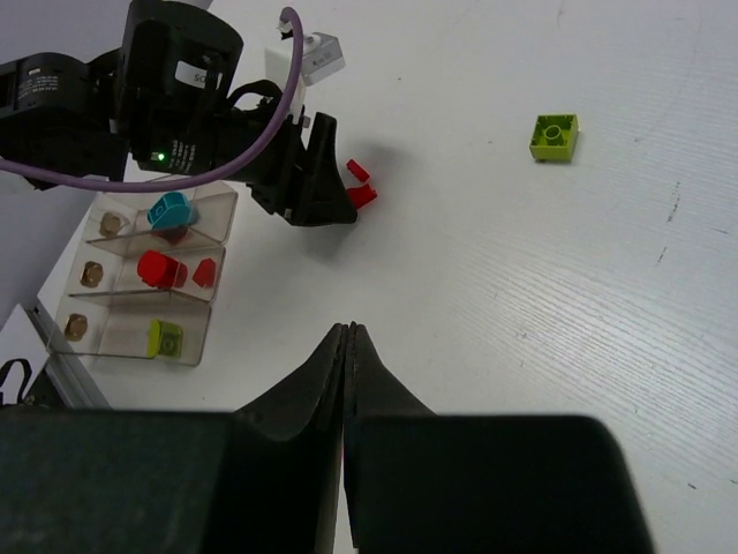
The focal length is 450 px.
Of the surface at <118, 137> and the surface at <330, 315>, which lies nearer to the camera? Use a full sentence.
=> Of the surface at <118, 137> and the surface at <330, 315>, the lower depth value goes to the surface at <118, 137>.
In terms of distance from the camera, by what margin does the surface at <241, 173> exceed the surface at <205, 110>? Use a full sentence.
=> From the viewpoint, the surface at <241, 173> is farther than the surface at <205, 110> by approximately 0.057 meters.
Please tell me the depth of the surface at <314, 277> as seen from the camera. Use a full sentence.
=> Measured from the camera, the surface at <314, 277> is 0.487 meters away.
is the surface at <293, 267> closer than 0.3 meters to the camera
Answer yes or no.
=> no
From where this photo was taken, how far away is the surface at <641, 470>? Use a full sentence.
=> The estimated depth of the surface at <641, 470> from the camera is 0.295 meters.
